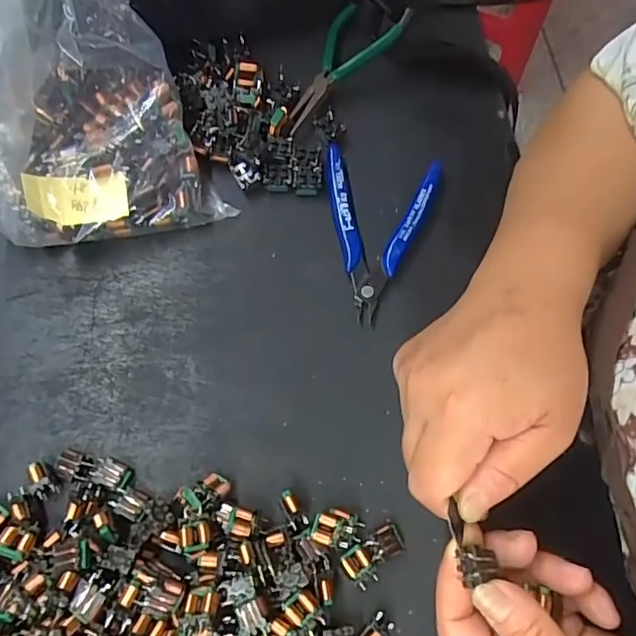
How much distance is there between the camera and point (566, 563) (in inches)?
9.22

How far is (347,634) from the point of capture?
0.258m

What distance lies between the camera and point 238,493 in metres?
0.292

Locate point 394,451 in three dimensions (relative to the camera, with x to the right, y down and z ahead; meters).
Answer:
(0.043, 0.076, 0.302)

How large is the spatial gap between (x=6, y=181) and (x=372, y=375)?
24.7 centimetres

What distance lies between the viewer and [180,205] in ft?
1.079

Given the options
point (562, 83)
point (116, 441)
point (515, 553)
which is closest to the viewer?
point (515, 553)

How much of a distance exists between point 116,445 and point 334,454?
4.89 inches

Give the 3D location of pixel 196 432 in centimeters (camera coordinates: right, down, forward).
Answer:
(-7.1, 6.6, 30.1)

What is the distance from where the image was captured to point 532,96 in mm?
1262

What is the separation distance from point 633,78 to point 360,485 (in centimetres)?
26.7

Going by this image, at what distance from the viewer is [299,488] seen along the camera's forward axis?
293 mm

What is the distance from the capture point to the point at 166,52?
0.355 meters

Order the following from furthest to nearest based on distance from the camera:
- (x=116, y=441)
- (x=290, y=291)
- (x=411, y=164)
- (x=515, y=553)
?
(x=411, y=164) → (x=290, y=291) → (x=116, y=441) → (x=515, y=553)

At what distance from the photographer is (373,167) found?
36.6 centimetres

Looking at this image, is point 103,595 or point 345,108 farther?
point 345,108

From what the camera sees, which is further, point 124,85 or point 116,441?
point 124,85

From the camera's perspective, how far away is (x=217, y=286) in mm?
333

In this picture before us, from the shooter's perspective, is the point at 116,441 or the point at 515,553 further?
the point at 116,441

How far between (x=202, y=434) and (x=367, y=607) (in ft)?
0.416

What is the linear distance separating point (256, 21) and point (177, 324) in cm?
23.3

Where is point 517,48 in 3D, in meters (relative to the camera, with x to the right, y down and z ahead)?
(0.444, -0.606, 1.182)

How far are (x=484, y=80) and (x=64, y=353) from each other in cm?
34.8
